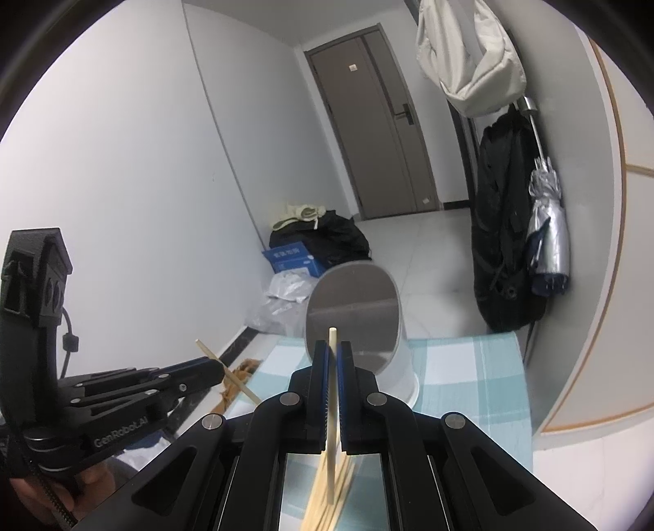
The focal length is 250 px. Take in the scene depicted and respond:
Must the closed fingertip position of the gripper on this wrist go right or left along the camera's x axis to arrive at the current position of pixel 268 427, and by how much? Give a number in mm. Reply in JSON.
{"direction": "left", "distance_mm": 19}

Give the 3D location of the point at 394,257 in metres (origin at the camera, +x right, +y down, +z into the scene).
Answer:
(0.411, -0.171, 1.672)

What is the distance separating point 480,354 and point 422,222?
1.98 m

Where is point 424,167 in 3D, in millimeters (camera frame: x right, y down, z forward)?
(855, -1089, 2110)

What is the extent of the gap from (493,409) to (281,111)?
7.017ft

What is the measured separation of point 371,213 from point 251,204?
1552 mm

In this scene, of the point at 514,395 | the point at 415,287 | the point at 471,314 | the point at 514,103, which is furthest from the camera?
the point at 415,287

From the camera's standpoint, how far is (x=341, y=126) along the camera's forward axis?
2.18m

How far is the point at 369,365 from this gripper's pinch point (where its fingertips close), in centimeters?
12.0

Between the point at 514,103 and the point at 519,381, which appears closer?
the point at 519,381

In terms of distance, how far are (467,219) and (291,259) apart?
1509mm

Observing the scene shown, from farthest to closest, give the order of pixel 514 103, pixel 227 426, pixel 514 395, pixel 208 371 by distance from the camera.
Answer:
pixel 514 103, pixel 514 395, pixel 208 371, pixel 227 426

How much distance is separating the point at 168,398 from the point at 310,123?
95.48 inches

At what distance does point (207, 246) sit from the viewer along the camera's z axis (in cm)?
110.7

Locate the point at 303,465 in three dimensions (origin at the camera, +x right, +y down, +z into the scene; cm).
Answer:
(-3.8, 22.6, 25.0)

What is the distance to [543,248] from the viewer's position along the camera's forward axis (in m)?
0.29

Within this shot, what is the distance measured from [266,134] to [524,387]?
6.034 feet

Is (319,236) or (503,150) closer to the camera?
(503,150)

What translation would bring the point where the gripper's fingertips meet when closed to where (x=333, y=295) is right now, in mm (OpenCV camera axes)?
(-2, -21, 170)

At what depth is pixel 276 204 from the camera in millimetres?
1574

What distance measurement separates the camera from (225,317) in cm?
117.6

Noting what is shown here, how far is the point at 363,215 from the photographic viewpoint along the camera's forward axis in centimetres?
264.7

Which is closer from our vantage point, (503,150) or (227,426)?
(227,426)

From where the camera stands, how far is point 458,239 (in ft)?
5.27

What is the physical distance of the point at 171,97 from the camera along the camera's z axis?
31.96 inches

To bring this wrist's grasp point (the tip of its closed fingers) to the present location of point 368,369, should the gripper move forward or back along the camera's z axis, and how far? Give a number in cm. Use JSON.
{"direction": "forward", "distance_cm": 10.3}

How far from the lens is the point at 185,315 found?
97.9 centimetres
